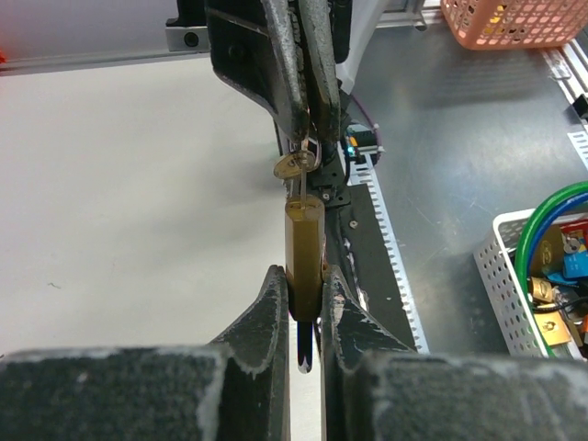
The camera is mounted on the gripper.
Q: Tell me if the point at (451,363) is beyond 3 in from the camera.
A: nope
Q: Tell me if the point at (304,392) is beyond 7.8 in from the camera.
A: nope
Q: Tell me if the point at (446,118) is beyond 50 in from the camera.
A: nope
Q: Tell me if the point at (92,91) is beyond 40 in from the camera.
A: nope
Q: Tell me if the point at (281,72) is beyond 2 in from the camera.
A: yep
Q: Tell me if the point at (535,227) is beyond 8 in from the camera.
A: yep
